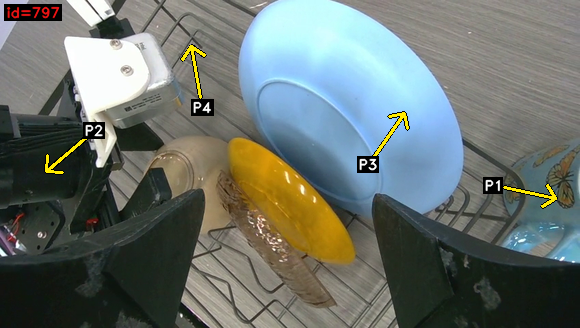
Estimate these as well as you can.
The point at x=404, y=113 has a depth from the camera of 0.154 m.
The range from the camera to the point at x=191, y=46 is 0.410 m.
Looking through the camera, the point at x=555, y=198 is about 0.197 m away.
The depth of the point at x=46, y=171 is 0.183 m.
